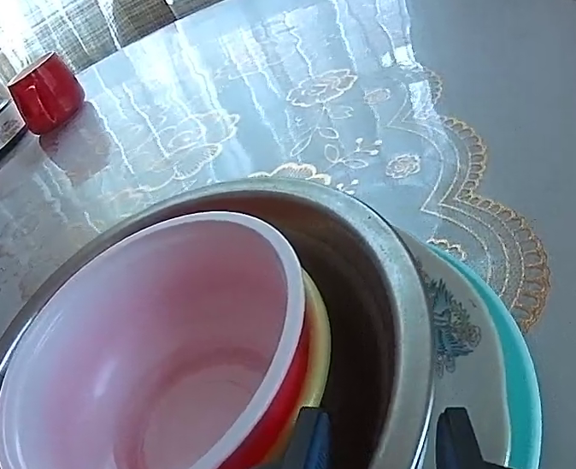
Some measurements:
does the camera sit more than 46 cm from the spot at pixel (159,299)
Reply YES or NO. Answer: NO.
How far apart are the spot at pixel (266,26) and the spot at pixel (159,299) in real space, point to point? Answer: 48.1 cm.
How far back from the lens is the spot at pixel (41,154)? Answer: 59.4 cm.
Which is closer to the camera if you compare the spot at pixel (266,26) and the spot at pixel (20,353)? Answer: The spot at pixel (20,353).
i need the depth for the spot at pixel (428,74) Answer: 36.3 cm.
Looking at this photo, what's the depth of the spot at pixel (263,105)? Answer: 42.3 cm.
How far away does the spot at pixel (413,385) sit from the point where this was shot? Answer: 11.2 cm.
